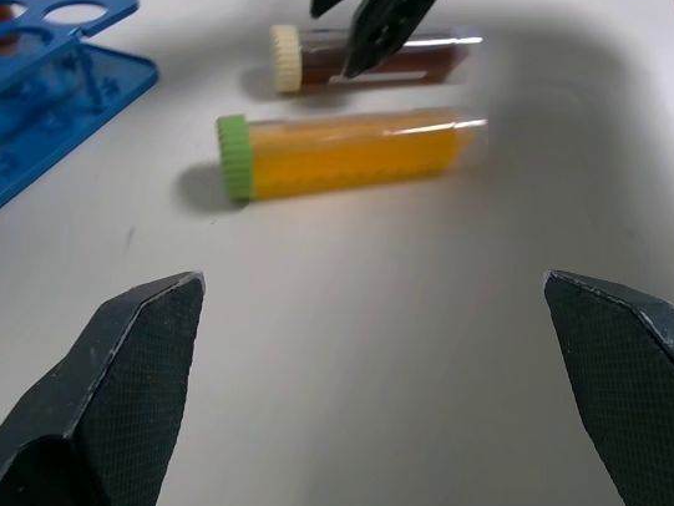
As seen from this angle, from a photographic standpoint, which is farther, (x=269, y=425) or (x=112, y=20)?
(x=112, y=20)

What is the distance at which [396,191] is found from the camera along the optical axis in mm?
216

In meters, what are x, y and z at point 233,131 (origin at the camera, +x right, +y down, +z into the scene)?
(-0.040, -0.047, 0.191)

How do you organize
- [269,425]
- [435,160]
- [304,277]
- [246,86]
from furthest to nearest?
[246,86] → [435,160] → [304,277] → [269,425]

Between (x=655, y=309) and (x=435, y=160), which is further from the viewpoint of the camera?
(x=435, y=160)

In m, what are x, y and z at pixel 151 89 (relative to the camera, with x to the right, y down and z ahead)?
(-0.102, -0.090, 0.267)

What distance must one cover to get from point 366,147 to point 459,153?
0.05 metres

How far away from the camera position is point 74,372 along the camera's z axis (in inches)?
2.41

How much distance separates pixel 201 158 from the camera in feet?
0.74

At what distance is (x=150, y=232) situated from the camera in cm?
19.5

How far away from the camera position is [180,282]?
3.45 inches

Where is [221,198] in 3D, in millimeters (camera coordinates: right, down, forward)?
(-49, -23, 210)

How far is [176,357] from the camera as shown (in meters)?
0.08

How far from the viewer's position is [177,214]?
0.20m

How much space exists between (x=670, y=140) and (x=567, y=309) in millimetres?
213

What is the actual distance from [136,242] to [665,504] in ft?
0.58

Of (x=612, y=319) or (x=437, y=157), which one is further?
(x=437, y=157)

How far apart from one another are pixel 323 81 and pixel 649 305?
21.8 centimetres

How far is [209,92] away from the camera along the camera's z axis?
265 mm

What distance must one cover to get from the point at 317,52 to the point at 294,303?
141 mm

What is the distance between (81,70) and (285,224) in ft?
0.42

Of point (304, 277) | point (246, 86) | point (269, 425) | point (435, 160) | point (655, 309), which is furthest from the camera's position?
point (246, 86)

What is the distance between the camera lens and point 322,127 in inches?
7.97
